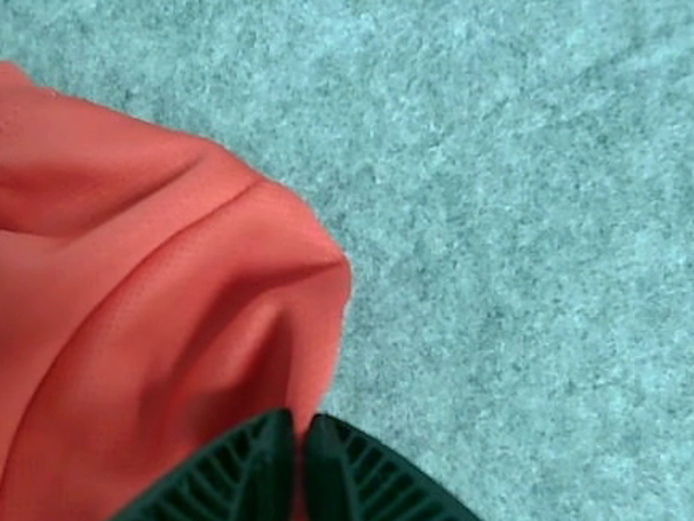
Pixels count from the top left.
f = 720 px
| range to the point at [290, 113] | 17.4 cm |
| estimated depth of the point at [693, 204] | 16.2 cm |
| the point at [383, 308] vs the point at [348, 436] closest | the point at [348, 436] |
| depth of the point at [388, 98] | 17.1 cm |
